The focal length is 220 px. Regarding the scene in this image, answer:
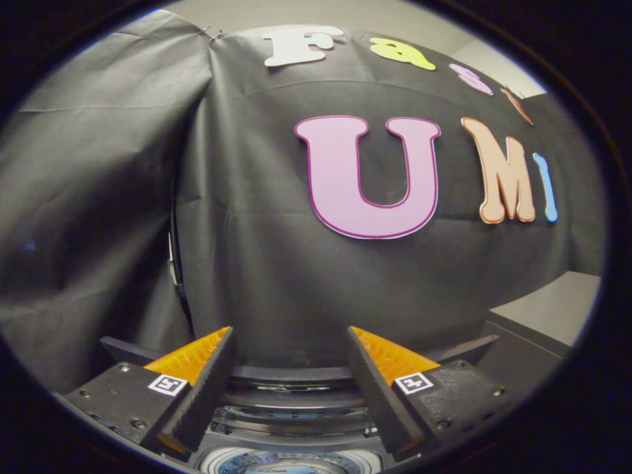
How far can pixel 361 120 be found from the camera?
377 millimetres

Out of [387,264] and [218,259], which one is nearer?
[218,259]

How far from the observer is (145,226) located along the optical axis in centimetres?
28.2

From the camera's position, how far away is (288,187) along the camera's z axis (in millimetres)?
412

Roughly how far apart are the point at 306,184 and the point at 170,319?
1.316 ft

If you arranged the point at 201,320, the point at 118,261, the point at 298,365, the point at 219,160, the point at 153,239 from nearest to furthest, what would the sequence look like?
the point at 118,261 < the point at 153,239 < the point at 201,320 < the point at 219,160 < the point at 298,365

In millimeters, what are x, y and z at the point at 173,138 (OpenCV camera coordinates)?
(-259, -217, 297)

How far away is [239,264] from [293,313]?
0.160 meters

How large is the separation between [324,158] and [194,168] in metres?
0.247

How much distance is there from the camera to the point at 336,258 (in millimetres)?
411

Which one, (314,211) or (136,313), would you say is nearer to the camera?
(136,313)

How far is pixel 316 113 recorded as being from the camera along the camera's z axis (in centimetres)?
38.8

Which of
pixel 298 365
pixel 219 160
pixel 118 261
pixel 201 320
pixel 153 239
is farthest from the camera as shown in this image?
pixel 298 365

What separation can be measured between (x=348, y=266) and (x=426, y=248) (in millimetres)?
168

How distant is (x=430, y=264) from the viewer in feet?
1.313

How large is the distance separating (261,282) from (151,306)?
22.6 centimetres

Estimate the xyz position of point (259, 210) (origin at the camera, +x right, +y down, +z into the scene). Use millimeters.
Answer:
(-111, -61, 410)

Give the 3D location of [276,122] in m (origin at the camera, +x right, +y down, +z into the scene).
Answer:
(-0.078, -0.285, 0.401)

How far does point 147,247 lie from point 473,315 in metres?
0.728

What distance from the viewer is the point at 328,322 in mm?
415

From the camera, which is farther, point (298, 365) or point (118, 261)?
point (298, 365)

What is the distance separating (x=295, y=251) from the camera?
1.354 ft

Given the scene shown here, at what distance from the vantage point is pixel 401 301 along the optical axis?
40.8 centimetres
